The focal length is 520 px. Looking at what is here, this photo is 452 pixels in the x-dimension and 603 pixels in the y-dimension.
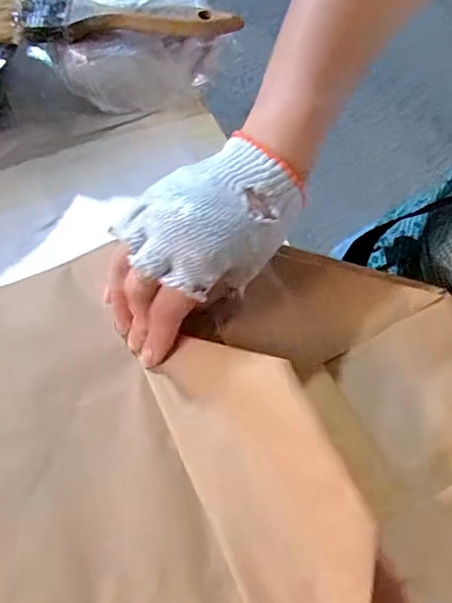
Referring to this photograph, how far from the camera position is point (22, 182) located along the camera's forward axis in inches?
15.24

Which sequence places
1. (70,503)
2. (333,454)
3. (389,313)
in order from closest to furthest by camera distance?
1. (333,454)
2. (70,503)
3. (389,313)

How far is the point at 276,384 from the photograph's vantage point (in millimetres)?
281

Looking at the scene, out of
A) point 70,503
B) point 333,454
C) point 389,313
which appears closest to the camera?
point 333,454

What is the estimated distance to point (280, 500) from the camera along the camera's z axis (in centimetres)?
26.8

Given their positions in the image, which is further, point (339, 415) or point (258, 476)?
point (339, 415)

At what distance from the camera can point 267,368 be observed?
0.934 ft

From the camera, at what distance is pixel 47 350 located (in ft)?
1.061

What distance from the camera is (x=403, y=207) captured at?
0.468m

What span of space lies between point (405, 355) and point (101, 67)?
27.8 centimetres

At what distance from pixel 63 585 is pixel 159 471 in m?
0.066

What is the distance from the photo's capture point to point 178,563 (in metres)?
0.283

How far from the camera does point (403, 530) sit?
0.279 meters

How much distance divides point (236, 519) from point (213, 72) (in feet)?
0.981

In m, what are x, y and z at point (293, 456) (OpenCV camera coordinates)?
(0.034, 0.075, 0.268)

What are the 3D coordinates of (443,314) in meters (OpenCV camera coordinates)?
(0.133, 0.008, 0.316)

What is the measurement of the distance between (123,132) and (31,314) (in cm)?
16.0

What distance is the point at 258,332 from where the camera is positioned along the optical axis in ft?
1.062

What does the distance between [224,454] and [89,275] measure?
14.5cm

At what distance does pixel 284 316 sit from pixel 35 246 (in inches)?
6.96

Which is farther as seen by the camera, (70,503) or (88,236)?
(88,236)

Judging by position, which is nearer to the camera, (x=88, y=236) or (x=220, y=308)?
(x=220, y=308)

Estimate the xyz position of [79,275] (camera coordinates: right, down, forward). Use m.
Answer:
(-0.095, -0.018, 0.348)
